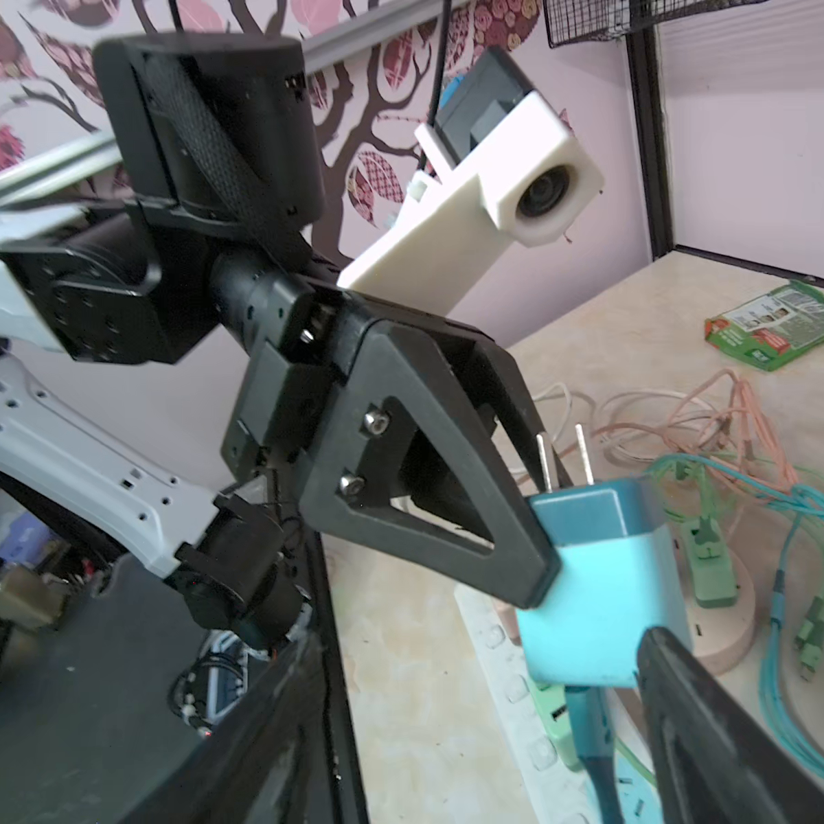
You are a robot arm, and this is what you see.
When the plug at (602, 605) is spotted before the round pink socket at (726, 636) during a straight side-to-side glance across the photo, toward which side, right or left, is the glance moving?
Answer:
right
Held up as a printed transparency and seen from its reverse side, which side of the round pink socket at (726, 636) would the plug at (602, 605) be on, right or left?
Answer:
right
